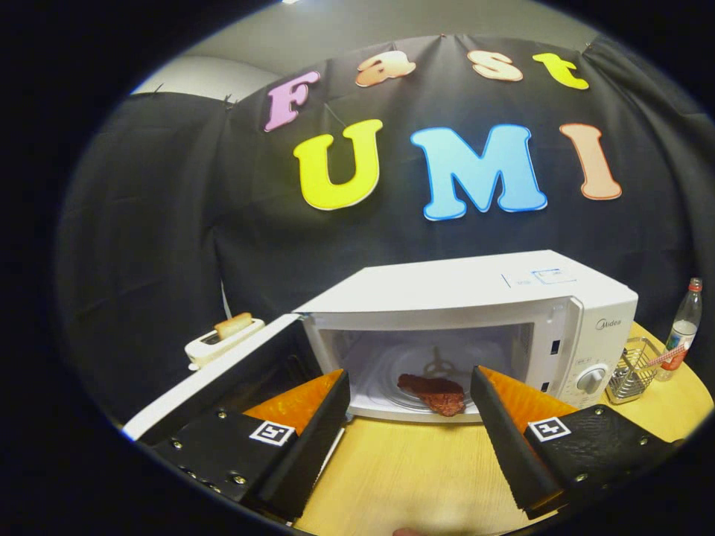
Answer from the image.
Distance of the toaster seen at <221, 339> relative to point <258, 310>? Around 17.2 inches
If I drew a straight line from the microwave seen at <478, 313> to the food seen at <433, 393>, how long would it be? Around 7.2 inches
What's the spatial distance between point <488, 258> and point <341, 173>? Around 20.8 inches
What's the camera depth reading for point <488, 258>? Around 14.5 inches
